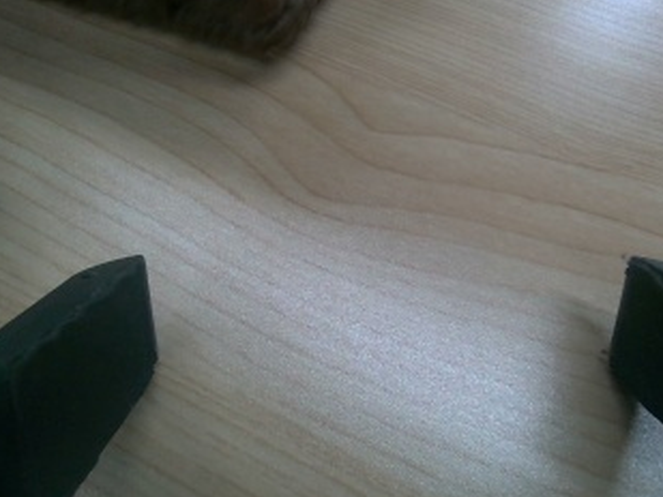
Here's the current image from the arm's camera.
Say the depth of the spot at pixel <623, 28>. Roughly is fine. Write numbers in words. Five inches.
What distance is the spot at pixel <458, 373> from the camera at? Roughly is fine. Write numbers in words. Four inches.
Report the point-to-point distance between the spot at pixel <131, 146> and the spot at pixel <447, 86>. Roughly is fine. Write numbers in words. Three inches.
